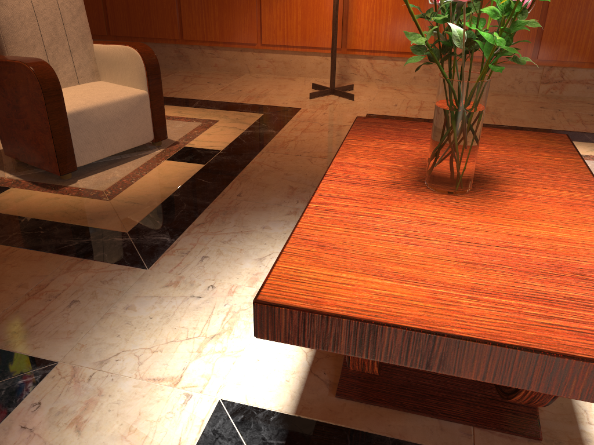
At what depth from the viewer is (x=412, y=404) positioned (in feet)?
4.45

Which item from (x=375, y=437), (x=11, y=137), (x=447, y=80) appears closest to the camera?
(x=447, y=80)

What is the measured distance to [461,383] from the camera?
4.58ft

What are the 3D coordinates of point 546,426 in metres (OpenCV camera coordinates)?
(0.64, 0.57, 1.31)

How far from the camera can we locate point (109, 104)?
2741 millimetres

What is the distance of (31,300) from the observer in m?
1.76

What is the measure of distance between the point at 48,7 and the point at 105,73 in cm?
45

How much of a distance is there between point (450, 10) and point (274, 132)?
231 centimetres

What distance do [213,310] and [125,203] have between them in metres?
0.96

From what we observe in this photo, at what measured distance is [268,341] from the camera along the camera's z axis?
159 centimetres

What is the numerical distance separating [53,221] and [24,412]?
3.63 ft

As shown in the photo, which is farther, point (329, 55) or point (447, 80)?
point (329, 55)

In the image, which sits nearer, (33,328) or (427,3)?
(33,328)

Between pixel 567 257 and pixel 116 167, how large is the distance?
2375 mm

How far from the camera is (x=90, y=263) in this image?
6.44ft

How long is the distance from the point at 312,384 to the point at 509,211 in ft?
2.31

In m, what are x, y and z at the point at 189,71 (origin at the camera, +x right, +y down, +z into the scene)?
(-1.05, -1.28, 5.05)

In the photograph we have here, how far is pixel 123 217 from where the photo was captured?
2304mm

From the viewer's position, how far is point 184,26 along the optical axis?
16.2 feet

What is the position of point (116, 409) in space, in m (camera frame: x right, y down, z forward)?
(-0.47, 0.54, 1.34)

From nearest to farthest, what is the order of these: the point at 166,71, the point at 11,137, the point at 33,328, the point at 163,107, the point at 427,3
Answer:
1. the point at 33,328
2. the point at 11,137
3. the point at 163,107
4. the point at 427,3
5. the point at 166,71

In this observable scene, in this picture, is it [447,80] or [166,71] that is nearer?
[447,80]

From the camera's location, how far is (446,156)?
49.4 inches
